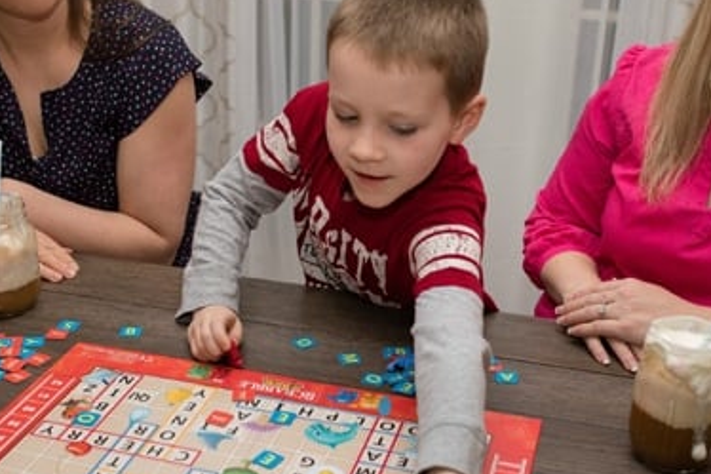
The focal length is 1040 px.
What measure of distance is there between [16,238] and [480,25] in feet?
1.98

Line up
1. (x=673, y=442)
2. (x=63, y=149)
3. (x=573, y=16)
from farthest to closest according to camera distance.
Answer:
(x=573, y=16) → (x=63, y=149) → (x=673, y=442)

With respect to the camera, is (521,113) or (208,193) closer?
(208,193)

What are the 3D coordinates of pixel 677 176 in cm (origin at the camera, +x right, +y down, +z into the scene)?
(43, -8, 142)

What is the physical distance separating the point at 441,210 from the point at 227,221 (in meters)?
0.31

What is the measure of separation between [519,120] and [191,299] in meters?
1.34

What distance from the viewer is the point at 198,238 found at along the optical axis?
135 centimetres

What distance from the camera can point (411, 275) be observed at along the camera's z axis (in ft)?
4.19

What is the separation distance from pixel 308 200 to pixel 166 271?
0.21m

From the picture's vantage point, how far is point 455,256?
1.17 meters

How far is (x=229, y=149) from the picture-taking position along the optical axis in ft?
8.51

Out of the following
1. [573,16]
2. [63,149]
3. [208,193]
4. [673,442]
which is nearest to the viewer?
[673,442]

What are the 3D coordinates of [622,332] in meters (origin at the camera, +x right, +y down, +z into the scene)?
(0.31, 0.11, 1.23)

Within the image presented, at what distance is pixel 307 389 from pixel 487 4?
1442 millimetres

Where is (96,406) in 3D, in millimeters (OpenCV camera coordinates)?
(-268, 175, 1068)

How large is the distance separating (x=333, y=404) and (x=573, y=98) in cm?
149

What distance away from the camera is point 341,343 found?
122 cm

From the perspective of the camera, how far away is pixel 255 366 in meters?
1.16

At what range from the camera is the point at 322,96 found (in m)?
1.34

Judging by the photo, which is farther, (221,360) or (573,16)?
(573,16)

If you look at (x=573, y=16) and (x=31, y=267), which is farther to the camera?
(x=573, y=16)

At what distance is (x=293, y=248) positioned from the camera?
267 centimetres

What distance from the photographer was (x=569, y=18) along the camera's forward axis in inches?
90.9
